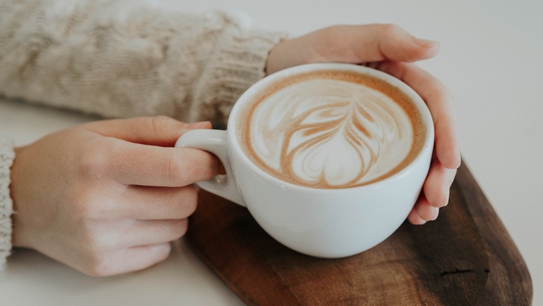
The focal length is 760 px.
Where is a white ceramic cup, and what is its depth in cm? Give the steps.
Location: (306, 204)
Edges: (175, 145), (413, 204)
Apparent size = √((413 - 175)² + (204 - 145)²) = 245 px
Physical size ≈ 12.0 cm
Depth = focal length × physical size / apparent size = 760 × 12.0 / 245 = 37.2 cm
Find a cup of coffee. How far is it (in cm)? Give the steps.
Location: (322, 156)
Edges: (175, 145), (431, 152)
Apparent size = √((431 - 175)² + (152 - 145)²) = 256 px
Physical size ≈ 13.0 cm
Depth = focal length × physical size / apparent size = 760 × 13.0 / 256 = 38.6 cm
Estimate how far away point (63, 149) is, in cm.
41.0
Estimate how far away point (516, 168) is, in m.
0.47
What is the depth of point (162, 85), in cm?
50.9
